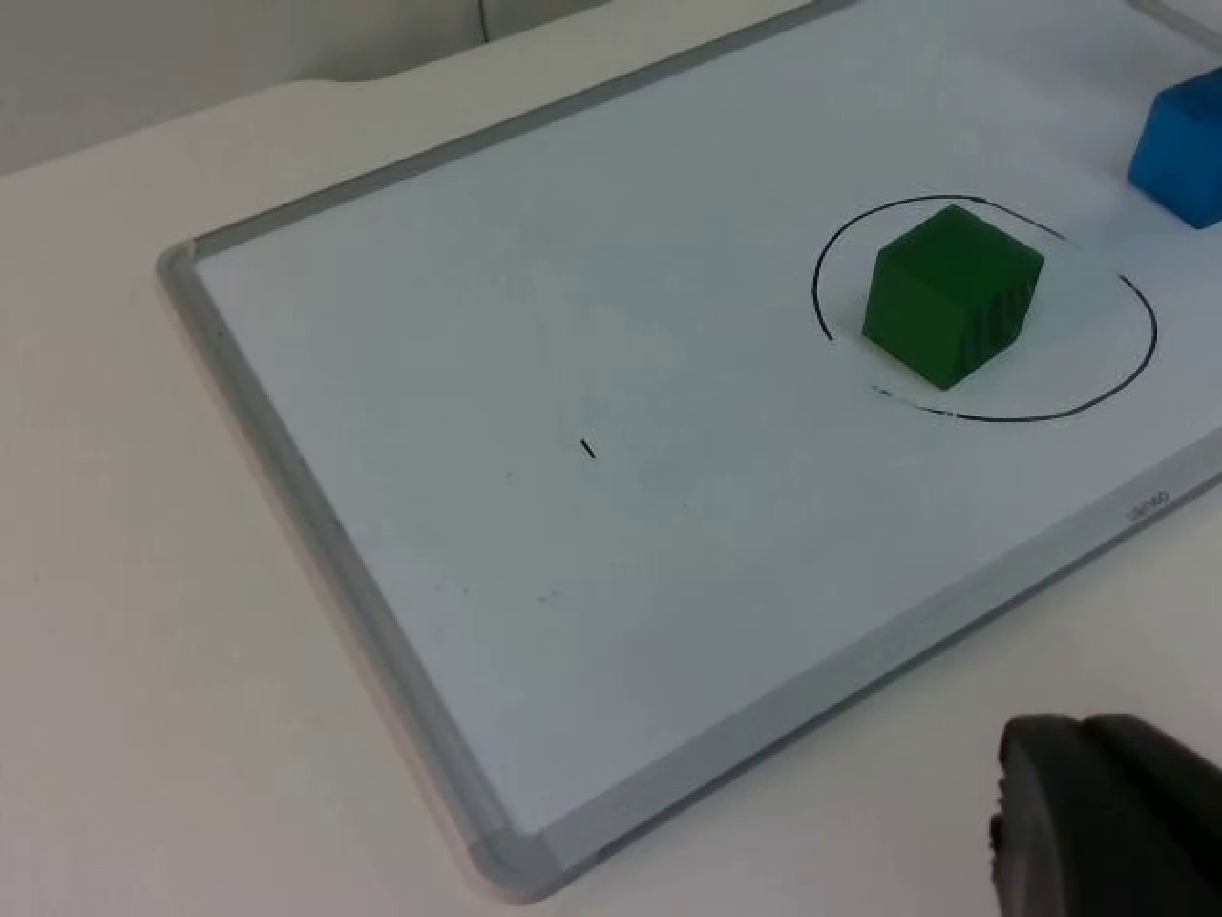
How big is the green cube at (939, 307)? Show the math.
Physical size ≈ 6.6 cm
Edge pixels: (903, 362), (992, 228)
Apparent size = √((992 − 903)² + (362 − 228)²) = 161 px
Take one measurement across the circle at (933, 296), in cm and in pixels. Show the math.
Physical size ≈ 15.7 cm
Edge pixels: (821, 250), (1135, 380)
Apparent size = √((1135 − 821)² + (380 − 250)²) = 340 px
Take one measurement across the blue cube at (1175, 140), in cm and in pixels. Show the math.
Physical size ≈ 5.9 cm
Edge pixels: (1175, 86), (1175, 213)
Apparent size = 213 − 86 = 127 px
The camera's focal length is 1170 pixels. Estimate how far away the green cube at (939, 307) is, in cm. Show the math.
Distance = focal length × physical size ÷ apparent size = 1170 × 6.6 ÷ 161 = 48.0 cm
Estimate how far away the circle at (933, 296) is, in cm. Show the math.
Distance = focal length × physical size ÷ apparent size = 1170 × 15.7 ÷ 340 = 54.0 cm
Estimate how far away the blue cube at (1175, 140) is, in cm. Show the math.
Distance = focal length × physical size ÷ apparent size = 1170 × 5.9 ÷ 127 = 54.4 cm
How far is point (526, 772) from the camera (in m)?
0.411
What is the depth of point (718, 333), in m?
0.546
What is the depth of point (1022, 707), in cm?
42.0
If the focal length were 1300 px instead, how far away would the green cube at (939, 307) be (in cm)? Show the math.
Distance = focal length × physical size ÷ apparent size = 1300 × 6.6 ÷ 161 = 53.3 cm
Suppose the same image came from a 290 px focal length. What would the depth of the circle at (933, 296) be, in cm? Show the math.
Distance = focal length × physical size ÷ apparent size = 290 × 15.7 ÷ 340 = 13.4 cm
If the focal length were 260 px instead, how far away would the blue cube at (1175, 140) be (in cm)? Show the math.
Distance = focal length × physical size ÷ apparent size = 260 × 5.9 ÷ 127 = 12.1 cm
